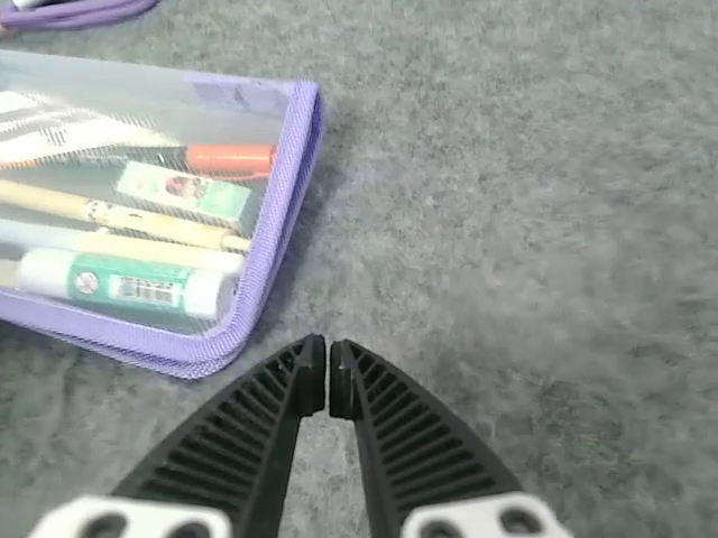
> From this vantage point, how far off is point (132, 398)? Use mm. Tell me briefly.
About 196 millimetres.
> From this vantage point, how far off is point (135, 222)? Use mm. Tell me briefly.
About 217 millimetres.
> From this vantage point, how far off is point (438, 416)? Use mm. Tell me briefly.
About 99 millimetres.
> From this vantage point, how far off is point (397, 254)? Use mm. Tell me briefly.
About 217 millimetres.
> From this vantage point, how far off is point (531, 415)? Use mm. Tell me briefly.
About 186 millimetres.
> From this vantage point, how far off is point (439, 219)? Use mm. Tell me briefly.
About 224 millimetres.
